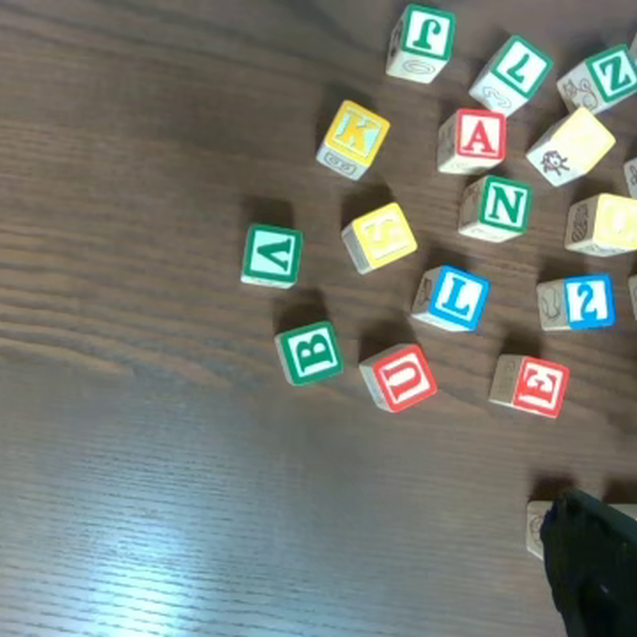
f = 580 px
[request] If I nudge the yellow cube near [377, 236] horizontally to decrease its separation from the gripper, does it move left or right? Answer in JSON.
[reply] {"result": "left"}
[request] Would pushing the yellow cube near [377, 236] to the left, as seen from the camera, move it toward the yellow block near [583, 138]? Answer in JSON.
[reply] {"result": "no"}
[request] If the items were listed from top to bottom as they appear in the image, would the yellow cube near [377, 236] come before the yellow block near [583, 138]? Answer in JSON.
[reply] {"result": "no"}
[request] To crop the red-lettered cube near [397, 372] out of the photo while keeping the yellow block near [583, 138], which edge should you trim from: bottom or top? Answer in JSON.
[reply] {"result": "bottom"}
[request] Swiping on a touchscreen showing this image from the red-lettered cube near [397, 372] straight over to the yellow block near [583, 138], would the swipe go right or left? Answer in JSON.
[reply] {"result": "right"}
